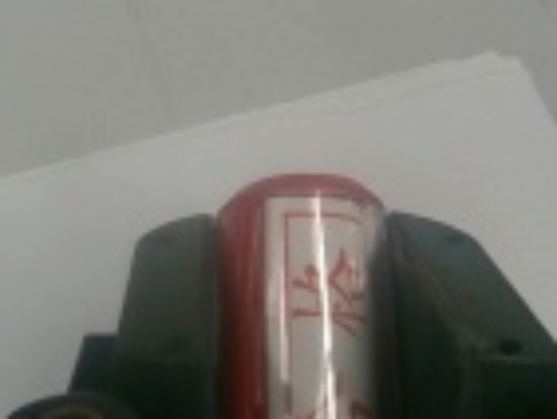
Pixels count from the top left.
Q1. Identify the one closer to the camera: pixel (306, 167) or pixel (270, 243).
A1. pixel (270, 243)

Q2. Pixel (33, 104) or pixel (329, 353): which one is farther away from the camera?
A2. pixel (33, 104)

Q3. camera to pixel (503, 45) distance pls
Report lengths in millimetres. Number only.
A3. 180

Q4. Compute the depth of pixel (57, 9) in camera coordinates. Report lengths in millimetres. Number only.
A4. 171

Q5. How far back from the lens is pixel (156, 330) in millimetres? Number only.
A5. 81

Q6. Could you tell me how far apart pixel (33, 104) and pixel (329, 353) really are in millimetres? Number only.
A6. 96

Q7. What's the straight distance from pixel (57, 9) over to pixel (270, 243) in millimetres? Number only.
A7. 99

